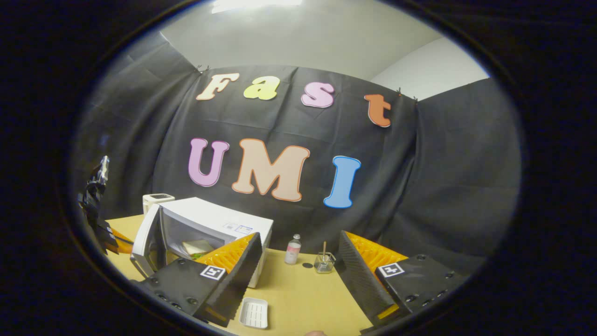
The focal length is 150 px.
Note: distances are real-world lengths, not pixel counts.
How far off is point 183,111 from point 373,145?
142.4 cm

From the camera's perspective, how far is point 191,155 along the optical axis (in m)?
0.778

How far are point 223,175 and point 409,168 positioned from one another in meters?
1.148

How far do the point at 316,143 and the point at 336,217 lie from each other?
1.619 ft

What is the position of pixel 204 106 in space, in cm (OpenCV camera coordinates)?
(-70.6, -55.1, 84.5)

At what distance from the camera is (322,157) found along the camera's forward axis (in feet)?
2.731

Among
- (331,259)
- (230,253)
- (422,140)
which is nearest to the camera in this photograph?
(230,253)

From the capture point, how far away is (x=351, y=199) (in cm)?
81.5

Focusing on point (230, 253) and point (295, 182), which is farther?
point (295, 182)

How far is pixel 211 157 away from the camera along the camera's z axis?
2.575 feet

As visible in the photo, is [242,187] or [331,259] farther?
[242,187]

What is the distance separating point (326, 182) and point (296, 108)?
557 millimetres

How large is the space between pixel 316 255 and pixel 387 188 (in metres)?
0.629

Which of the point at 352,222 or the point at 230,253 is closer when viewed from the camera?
the point at 230,253

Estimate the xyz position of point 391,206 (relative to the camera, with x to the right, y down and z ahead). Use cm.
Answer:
(57.9, 24.9, 79.6)

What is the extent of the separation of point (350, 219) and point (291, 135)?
2.142ft

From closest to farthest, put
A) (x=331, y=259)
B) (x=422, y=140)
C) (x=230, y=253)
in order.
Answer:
1. (x=230, y=253)
2. (x=331, y=259)
3. (x=422, y=140)

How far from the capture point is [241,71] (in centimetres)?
92.5

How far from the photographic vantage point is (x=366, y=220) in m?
0.804

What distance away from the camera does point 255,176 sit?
2.593 feet

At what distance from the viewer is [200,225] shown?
0.369 m

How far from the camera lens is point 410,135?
79.7 centimetres

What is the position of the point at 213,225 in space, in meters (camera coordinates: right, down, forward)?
(-0.283, 0.199, 0.406)
